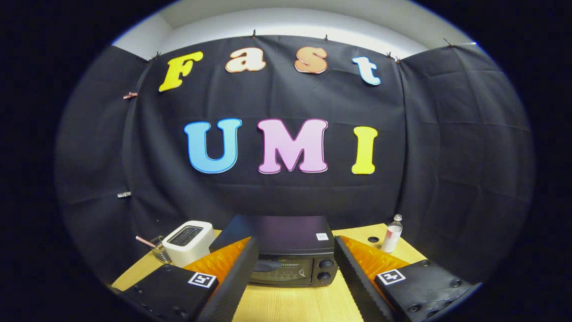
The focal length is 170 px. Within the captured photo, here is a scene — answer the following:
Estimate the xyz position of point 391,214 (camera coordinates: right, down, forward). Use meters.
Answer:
(0.769, 0.436, 0.970)

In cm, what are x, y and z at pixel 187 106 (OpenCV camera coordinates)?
(-60.0, -38.7, 83.1)

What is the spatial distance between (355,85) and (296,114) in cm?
47.6

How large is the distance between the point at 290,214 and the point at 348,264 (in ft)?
2.774

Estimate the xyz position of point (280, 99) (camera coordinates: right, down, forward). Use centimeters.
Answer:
(-3.4, -39.6, 87.0)

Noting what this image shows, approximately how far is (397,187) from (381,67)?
3.434 ft

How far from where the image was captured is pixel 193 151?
844 millimetres

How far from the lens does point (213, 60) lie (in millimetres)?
821

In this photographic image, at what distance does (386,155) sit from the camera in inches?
36.88

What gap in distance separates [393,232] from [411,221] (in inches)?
24.43

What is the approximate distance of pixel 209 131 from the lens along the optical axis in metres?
0.848

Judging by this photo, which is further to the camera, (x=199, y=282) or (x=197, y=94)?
(x=197, y=94)

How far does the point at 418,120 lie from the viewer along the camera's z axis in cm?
83.2

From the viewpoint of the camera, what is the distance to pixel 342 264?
0.101m

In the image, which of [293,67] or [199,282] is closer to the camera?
[199,282]

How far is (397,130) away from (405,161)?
256mm

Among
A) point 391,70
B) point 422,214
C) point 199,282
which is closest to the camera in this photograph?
point 199,282

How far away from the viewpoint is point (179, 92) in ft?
2.690

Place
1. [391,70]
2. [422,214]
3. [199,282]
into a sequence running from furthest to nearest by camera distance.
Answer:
[391,70]
[422,214]
[199,282]

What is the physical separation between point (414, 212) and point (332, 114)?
3.057ft

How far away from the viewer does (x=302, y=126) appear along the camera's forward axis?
34.85 inches

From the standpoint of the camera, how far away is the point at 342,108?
902mm

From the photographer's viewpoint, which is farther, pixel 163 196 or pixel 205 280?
pixel 163 196
